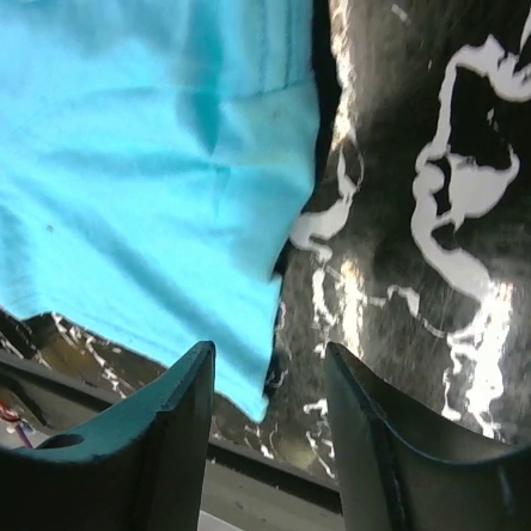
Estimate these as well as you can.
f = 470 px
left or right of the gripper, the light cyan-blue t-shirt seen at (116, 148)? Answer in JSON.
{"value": "left"}
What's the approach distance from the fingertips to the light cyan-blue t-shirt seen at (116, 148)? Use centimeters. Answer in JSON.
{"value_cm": 5.6}
